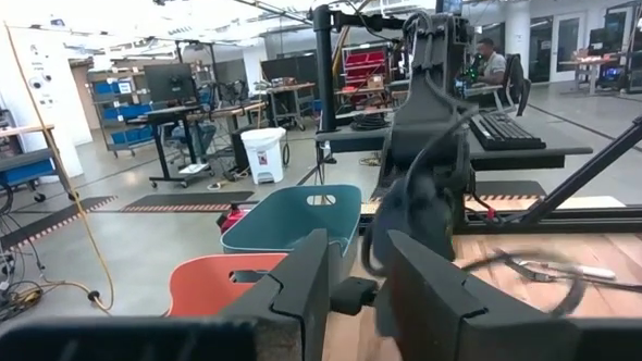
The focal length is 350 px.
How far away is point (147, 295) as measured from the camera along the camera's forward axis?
7.240 ft

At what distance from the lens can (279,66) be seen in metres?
5.815

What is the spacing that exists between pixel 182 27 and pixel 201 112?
1.754m

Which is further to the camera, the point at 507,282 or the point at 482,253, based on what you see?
the point at 482,253

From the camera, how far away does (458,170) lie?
32.6 centimetres

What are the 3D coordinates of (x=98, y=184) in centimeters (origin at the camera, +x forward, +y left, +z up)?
(493.1, 311.6, -5.3)

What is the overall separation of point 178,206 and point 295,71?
318.0cm

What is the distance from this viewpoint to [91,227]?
134.73 inches

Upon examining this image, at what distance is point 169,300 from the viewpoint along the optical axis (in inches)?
83.43

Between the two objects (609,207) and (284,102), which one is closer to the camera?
(609,207)

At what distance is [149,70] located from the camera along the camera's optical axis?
3.977m

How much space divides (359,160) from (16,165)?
11.991 ft

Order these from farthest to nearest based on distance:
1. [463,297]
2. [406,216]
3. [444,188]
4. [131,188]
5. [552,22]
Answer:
[552,22] → [131,188] → [444,188] → [406,216] → [463,297]

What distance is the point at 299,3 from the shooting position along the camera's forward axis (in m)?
5.372

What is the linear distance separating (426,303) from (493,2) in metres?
6.051

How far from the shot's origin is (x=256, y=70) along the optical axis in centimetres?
581.6

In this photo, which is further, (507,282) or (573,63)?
(573,63)

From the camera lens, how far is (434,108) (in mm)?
363

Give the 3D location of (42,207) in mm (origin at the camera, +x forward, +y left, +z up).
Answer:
(4083, 3229, -310)

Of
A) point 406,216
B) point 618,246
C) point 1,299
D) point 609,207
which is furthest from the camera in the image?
point 1,299

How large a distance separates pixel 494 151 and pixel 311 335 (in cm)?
106.1

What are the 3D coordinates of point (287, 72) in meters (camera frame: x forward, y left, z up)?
(5.869, 0.552, 1.798)

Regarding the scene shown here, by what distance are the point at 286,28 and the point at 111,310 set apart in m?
4.793
